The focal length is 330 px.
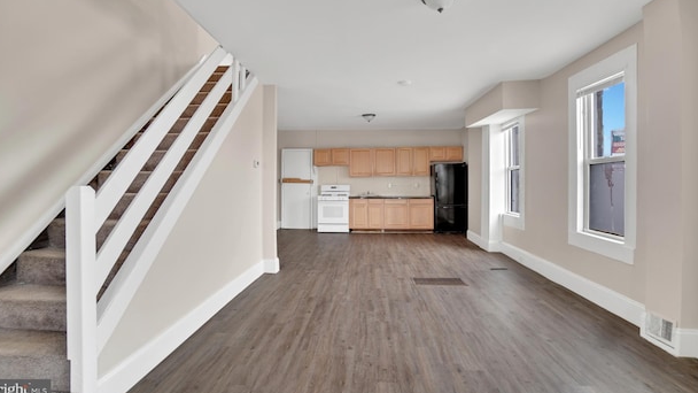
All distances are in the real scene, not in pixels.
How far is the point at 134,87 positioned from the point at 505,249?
5.57 m

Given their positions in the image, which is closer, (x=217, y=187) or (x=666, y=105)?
(x=666, y=105)

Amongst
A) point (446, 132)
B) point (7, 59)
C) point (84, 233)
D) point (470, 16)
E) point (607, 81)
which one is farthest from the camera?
point (446, 132)

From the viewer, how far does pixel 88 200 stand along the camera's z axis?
1540 millimetres

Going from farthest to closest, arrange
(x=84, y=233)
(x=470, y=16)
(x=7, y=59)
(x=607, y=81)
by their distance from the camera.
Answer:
(x=607, y=81)
(x=470, y=16)
(x=7, y=59)
(x=84, y=233)

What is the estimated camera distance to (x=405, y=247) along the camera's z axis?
630cm

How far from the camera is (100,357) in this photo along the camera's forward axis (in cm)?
176

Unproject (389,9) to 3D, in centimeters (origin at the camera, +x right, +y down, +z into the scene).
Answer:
(32, -145, 253)

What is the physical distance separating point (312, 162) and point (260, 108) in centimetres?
424

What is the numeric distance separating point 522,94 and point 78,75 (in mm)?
4843

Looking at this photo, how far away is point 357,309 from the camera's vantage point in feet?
10.4

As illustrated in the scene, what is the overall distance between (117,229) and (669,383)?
3.34 metres

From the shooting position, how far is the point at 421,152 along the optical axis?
827cm

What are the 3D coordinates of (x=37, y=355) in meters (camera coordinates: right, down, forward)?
(-1.53, 0.78, 1.62)

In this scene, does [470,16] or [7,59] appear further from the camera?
[470,16]

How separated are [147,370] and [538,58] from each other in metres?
4.49

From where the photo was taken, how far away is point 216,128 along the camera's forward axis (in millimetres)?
3145

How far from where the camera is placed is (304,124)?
26.0ft

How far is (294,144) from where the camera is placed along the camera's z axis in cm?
876

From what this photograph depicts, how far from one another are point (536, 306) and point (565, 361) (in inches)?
42.1

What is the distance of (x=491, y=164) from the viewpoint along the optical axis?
5712 mm

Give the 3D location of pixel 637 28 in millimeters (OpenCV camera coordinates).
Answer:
(2457, -1431, 2753)

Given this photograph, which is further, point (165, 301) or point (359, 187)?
point (359, 187)
